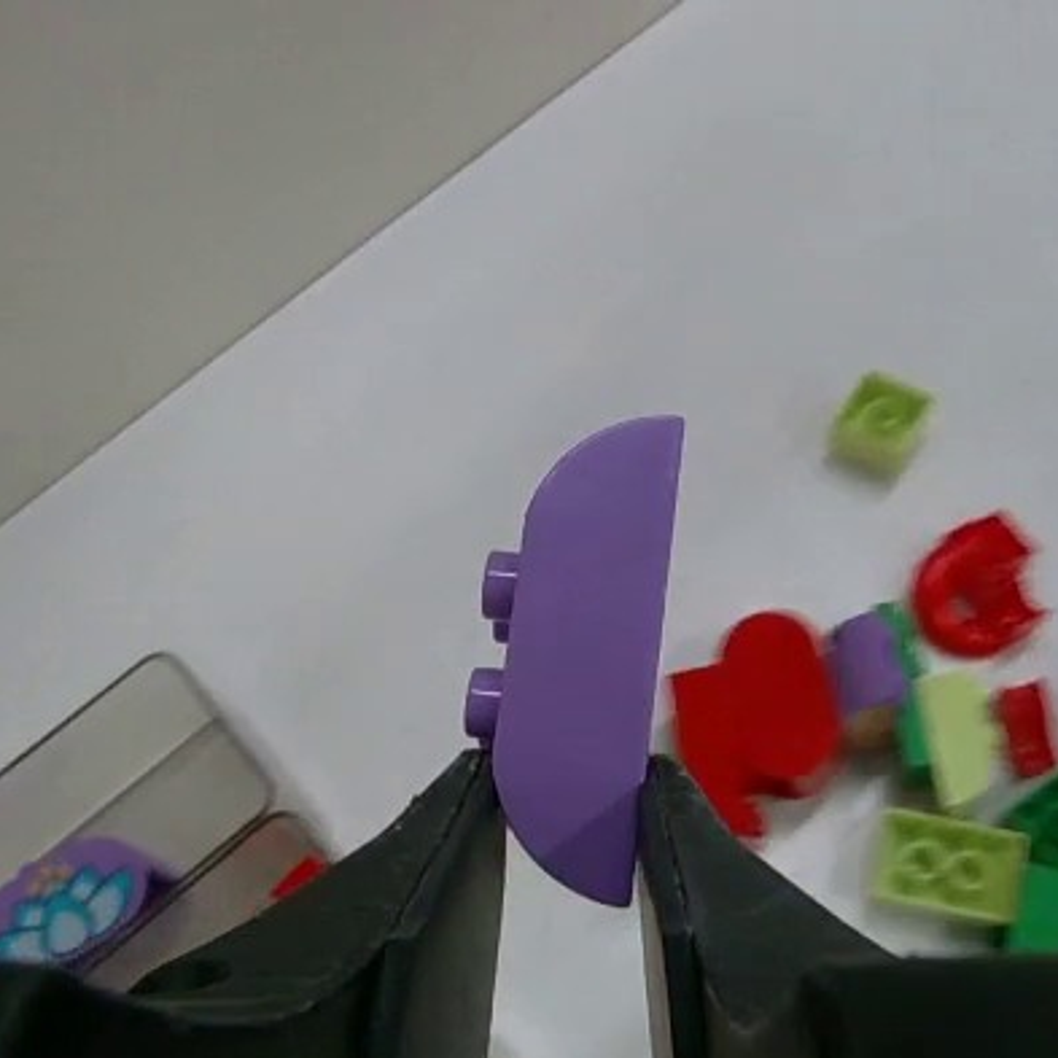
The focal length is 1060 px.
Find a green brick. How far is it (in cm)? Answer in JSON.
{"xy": [951, 868], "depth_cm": 36.1}
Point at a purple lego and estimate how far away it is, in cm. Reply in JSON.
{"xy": [574, 604], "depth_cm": 13.3}
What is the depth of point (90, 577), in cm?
45.8
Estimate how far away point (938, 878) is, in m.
0.365
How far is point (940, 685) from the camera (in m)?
0.374
